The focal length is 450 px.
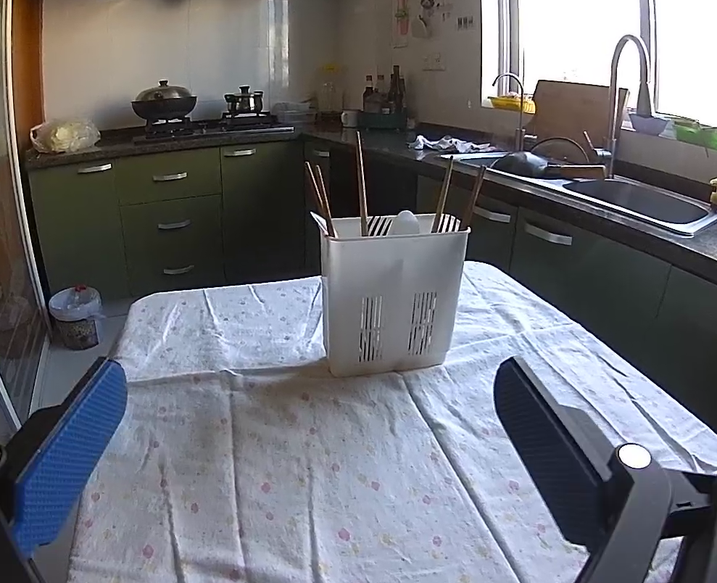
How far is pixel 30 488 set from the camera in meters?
0.06

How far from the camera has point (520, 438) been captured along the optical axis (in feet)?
0.32

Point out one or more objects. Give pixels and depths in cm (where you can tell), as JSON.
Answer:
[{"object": "white spoon", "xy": [406, 222]}, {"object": "steel sink", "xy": [640, 203]}, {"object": "white utensil caddy", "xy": [395, 297], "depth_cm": 43.9}]

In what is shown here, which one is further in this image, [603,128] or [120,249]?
[120,249]

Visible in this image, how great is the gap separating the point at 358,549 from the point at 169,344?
13.49 inches

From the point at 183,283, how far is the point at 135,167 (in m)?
0.60

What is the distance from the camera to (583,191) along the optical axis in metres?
1.07

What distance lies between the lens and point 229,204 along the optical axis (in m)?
1.95

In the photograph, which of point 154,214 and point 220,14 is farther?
point 220,14

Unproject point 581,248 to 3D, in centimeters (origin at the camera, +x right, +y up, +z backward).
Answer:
(46.2, 7.6, -83.6)

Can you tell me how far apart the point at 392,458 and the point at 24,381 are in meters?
1.42

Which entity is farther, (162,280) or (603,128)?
(162,280)

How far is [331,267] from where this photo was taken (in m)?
0.41

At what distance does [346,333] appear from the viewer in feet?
1.47

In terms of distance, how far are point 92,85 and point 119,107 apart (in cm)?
19.7

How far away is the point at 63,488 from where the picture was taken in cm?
7.2

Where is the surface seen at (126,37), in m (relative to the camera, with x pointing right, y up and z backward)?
(-1.191, 1.306, -1.815)

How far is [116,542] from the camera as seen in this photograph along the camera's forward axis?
0.26 m
